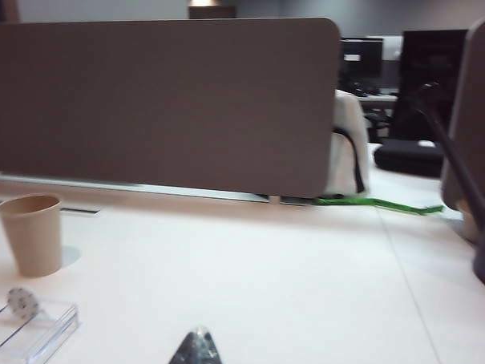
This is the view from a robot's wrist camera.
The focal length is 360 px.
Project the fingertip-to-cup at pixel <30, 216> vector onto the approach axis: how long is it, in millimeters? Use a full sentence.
The gripper's remaining advance to be level with the cup at pixel <30, 216> is 293mm.
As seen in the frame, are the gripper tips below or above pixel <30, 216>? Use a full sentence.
The gripper tips appear below pixel <30, 216> in the frame.
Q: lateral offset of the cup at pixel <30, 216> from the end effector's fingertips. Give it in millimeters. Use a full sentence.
Compared with the fingertips, the cup at pixel <30, 216> sits off to the side by 242mm to the left.
